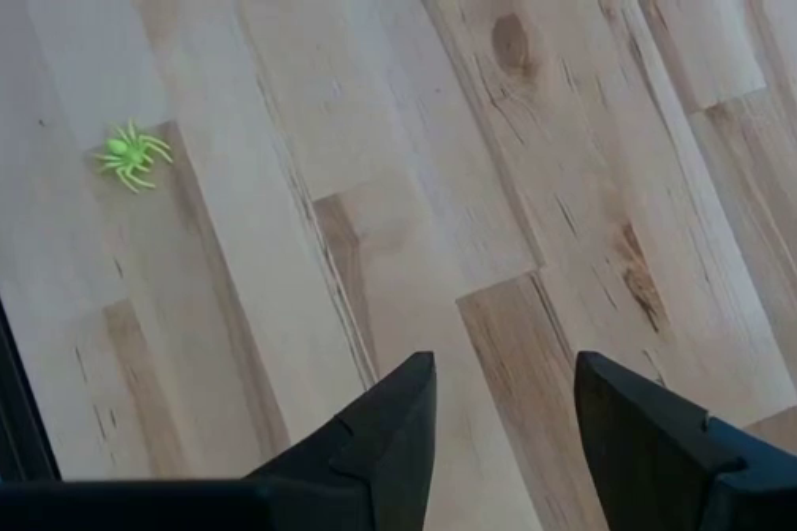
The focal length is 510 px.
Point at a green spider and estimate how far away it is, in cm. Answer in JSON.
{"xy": [136, 154], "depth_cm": 22.6}
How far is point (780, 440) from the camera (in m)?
0.23
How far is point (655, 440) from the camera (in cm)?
7.1
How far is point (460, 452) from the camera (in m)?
0.23
